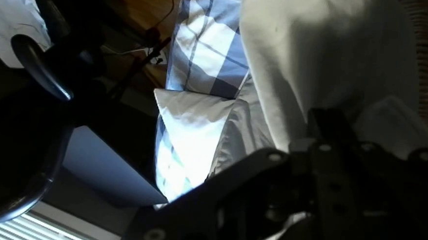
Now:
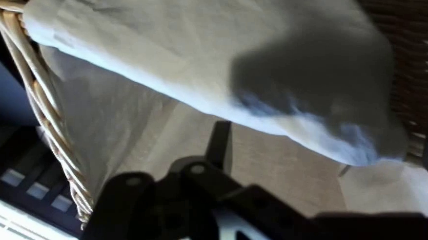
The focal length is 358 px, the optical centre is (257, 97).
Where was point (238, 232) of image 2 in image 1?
on the gripper
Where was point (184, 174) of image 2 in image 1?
on the gripper
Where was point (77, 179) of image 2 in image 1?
out of view
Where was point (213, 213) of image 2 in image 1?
on the gripper
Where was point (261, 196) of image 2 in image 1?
on the gripper
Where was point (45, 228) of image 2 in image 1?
out of view
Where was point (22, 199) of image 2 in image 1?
out of view
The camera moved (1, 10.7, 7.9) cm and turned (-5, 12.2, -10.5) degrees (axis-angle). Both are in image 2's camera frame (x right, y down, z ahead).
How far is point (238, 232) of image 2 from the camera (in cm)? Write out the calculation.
In image 1: it moves with the camera, so can't triangulate
Depth: about 9.2 cm
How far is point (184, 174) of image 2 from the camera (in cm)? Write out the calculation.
In image 1: it moves with the camera, so can't triangulate
Depth: about 11.3 cm
